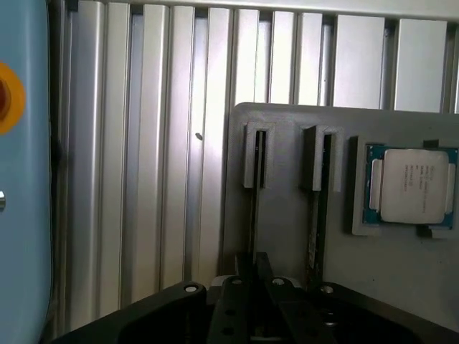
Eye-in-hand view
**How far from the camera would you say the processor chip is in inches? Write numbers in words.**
six inches

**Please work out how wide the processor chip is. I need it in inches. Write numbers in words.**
two inches

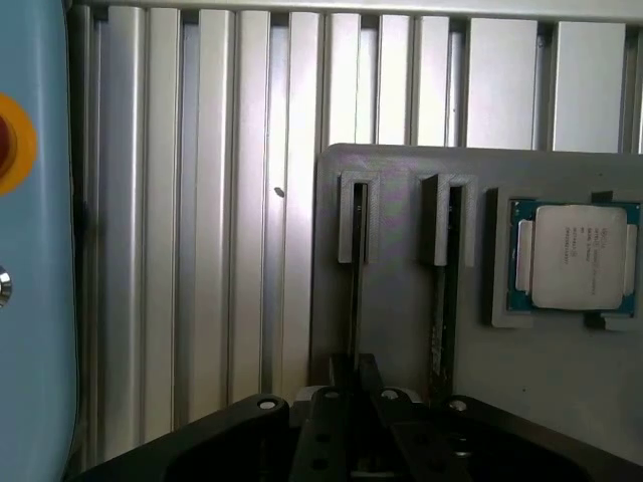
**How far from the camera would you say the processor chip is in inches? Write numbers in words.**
six inches

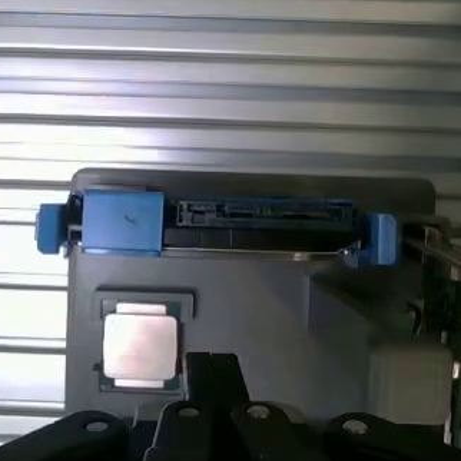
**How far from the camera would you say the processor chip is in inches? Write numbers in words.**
thirteen inches

